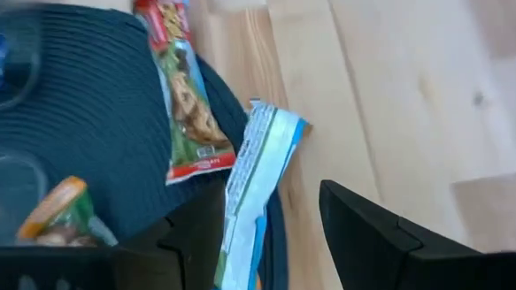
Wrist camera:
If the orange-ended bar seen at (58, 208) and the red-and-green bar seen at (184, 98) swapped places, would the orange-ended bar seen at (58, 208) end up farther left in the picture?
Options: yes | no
no
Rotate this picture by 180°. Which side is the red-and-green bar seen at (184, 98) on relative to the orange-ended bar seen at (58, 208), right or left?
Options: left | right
left
